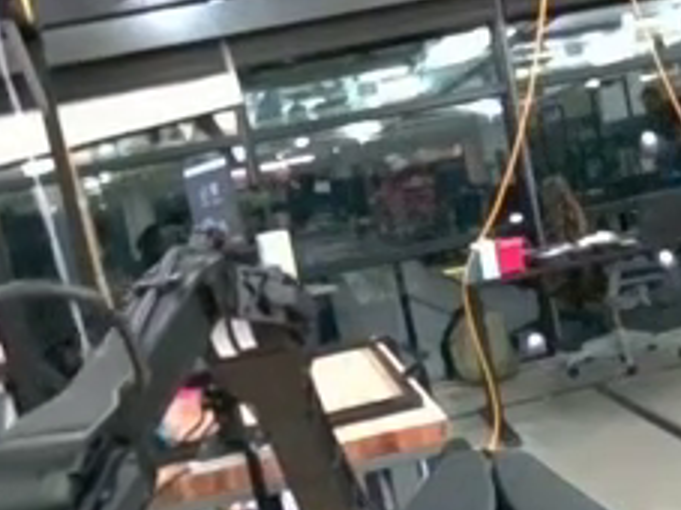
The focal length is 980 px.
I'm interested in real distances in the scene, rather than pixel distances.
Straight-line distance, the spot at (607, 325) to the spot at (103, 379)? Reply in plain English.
The spot at (103, 379) lies at a distance from the spot at (607, 325) of about 450.4 cm.
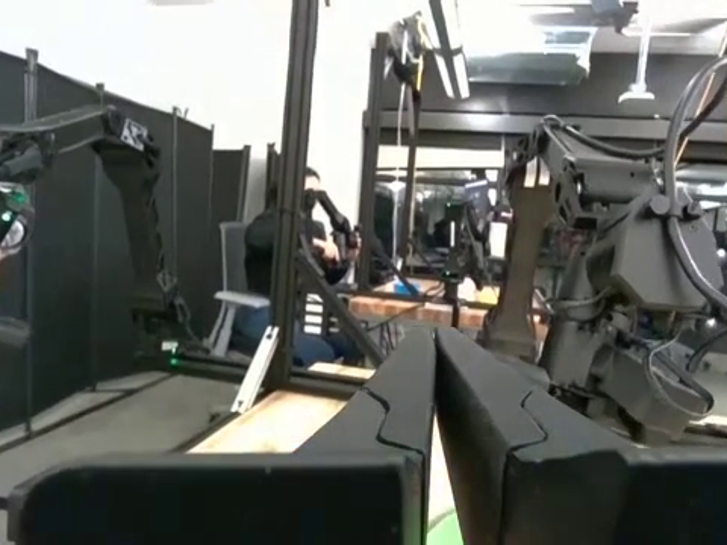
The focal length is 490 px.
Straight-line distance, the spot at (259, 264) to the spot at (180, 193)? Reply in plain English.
The spot at (180, 193) lies at a distance from the spot at (259, 264) of about 152.7 cm.
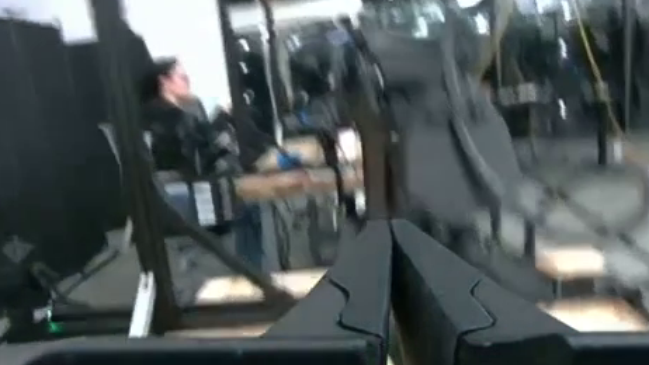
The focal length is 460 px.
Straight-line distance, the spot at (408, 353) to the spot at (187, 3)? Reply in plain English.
The spot at (187, 3) lies at a distance from the spot at (408, 353) of about 349.9 cm.
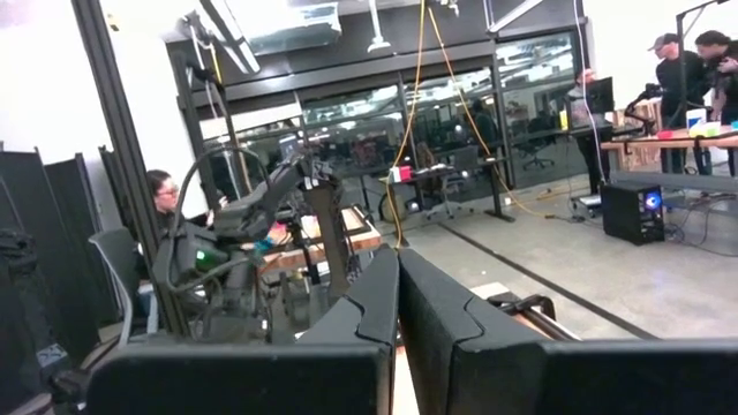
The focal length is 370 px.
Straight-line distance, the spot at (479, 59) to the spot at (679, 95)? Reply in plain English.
The spot at (679, 95) lies at a distance from the spot at (479, 59) of about 230.9 cm.
